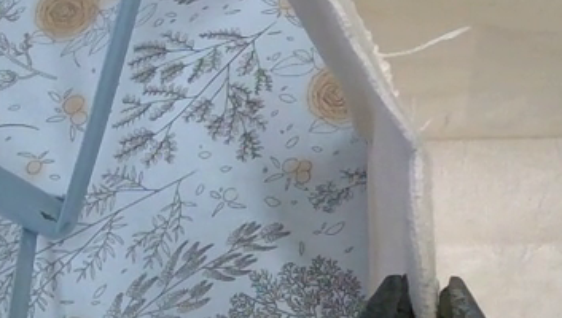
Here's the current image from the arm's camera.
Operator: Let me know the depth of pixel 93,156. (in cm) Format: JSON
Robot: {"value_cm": 35.4}
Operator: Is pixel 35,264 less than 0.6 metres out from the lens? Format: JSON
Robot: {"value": true}
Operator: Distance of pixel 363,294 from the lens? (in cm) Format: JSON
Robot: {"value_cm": 35.5}
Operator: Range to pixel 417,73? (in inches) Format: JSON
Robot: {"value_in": 10.5}
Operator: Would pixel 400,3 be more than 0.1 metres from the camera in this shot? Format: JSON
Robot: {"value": true}
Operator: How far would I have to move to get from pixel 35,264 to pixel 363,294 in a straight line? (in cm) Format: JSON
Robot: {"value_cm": 18.1}
